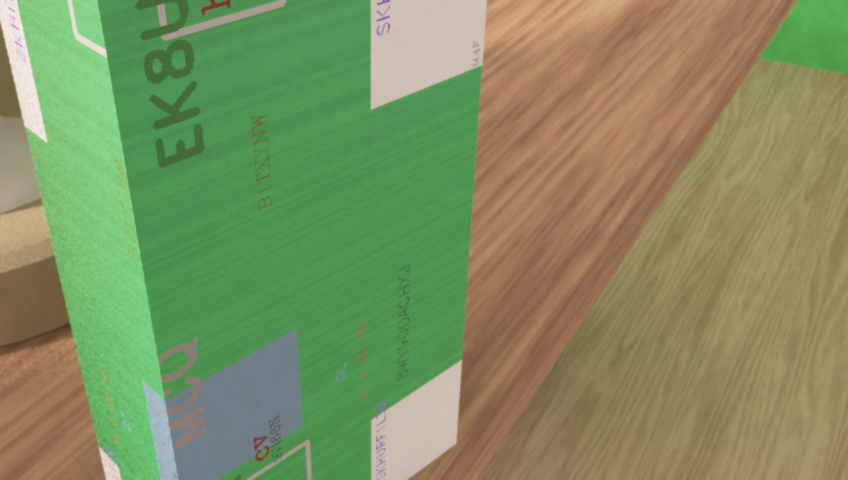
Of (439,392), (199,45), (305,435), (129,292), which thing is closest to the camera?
(199,45)

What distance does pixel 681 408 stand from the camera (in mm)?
1601

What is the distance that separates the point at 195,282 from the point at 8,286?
145 mm

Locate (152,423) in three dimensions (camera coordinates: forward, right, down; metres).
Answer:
(0.194, -0.056, 0.038)

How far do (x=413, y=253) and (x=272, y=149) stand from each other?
0.06 meters

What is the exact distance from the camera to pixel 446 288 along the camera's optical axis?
0.24 meters

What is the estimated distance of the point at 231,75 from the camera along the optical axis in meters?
0.16

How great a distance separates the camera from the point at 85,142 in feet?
0.53

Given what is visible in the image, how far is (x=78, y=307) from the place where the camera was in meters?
0.20

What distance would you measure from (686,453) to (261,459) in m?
1.41

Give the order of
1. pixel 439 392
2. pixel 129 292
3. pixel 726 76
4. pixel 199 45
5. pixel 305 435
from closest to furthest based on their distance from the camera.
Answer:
pixel 199 45
pixel 129 292
pixel 305 435
pixel 439 392
pixel 726 76

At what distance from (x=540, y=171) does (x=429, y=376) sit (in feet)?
0.60

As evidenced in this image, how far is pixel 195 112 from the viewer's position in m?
0.16

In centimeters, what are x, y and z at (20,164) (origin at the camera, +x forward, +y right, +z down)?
(30.7, -13.0, -2.4)

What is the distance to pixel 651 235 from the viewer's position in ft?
6.68

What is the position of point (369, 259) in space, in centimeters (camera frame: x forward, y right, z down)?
(21.1, -1.2, 0.4)

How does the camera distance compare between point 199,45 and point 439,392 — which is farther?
point 439,392

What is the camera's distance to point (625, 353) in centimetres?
171.4

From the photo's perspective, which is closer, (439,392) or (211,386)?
(211,386)

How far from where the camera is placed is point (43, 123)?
17.3 cm

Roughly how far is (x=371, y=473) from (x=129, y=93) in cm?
13.6

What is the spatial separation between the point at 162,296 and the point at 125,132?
0.03 m

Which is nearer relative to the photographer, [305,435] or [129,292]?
[129,292]
